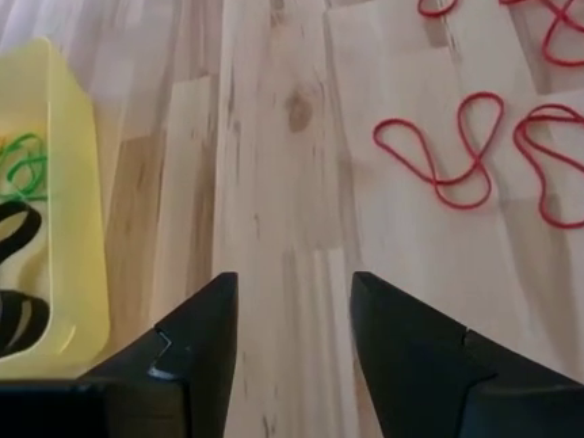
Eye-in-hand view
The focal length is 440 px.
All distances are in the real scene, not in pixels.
What distance separates the point at (137,57) from the point at (506,200)? -> Straight line: 33.2 centimetres.
Depth check: is the point at (137,57) in front of the point at (262,99) from the camera's point of view? -> no
Is it more than 20 centimetres from the camera to the point at (16,220)? -> yes
which one is more distant the point at (172,82) or the point at (506,200) -> The point at (172,82) is farther.
